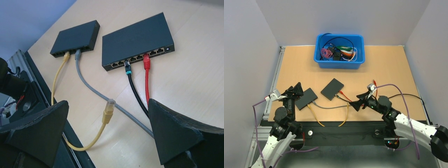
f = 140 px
1. Gripper aimed at the loose yellow plug @ (109, 109), within 1 inch?
No.
